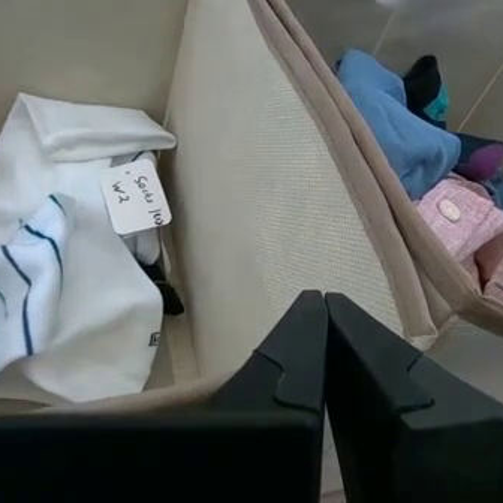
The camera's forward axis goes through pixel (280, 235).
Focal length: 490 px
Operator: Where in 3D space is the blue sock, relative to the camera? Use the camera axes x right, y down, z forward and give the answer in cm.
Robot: (8.0, -7.4, 31.6)
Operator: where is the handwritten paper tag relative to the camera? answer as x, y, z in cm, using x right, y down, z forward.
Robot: (-9.5, -2.9, 31.6)
